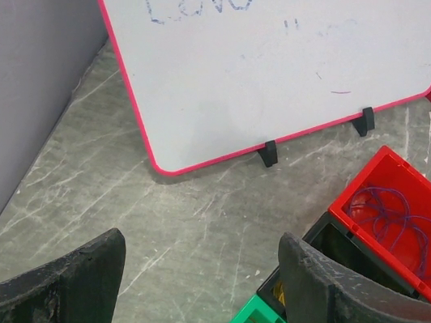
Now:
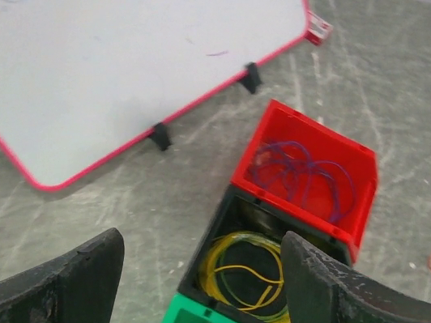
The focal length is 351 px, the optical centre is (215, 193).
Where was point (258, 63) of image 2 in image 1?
[374, 109]
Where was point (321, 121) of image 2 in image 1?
[427, 178]
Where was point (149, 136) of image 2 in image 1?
[258, 150]
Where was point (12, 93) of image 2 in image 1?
[163, 86]
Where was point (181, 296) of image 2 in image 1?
[259, 297]
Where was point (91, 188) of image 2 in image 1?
[196, 182]
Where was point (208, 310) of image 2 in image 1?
[280, 319]
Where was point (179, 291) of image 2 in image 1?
[259, 292]
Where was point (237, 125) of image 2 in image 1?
[340, 161]
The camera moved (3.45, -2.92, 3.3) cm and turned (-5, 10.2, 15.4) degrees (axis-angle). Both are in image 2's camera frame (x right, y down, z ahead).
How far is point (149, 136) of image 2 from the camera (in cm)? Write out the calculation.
Same point in image 1: (258, 150)
Lens distortion: small
Corrected for the turn = (258, 150) rotated by (5, -10.2, -15.4) degrees = (179, 117)
Parallax in x = 179 - 149 = 30 px
Pixels from centre = 179 - 215 = -36 px
Depth = (focal length · move right - pixels from centre · move ahead) / parallax = (351 · 3.45 - (-36) · 3.3) / 30 = (1210.95 - (-118.8)) / 30 = 1329.75 / 30 = 44.3 cm
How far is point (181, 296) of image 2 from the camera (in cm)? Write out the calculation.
Same point in image 1: (259, 297)
Lens distortion: small
Corrected for the turn = (259, 297) rotated by (5, -10.2, -15.4) degrees = (218, 257)
Parallax in y = 257 - 296 = -39 px
Pixels from centre = 257 - 193 = 64 px
Depth = (focal length · move down - pixels from centre · move ahead) / parallax = (351 · (-2.92) - 64 · 3.3) / (-39) = (-1024.92 - 211.2) / (-39) = -1236.12 / (-39) = 31.7 cm
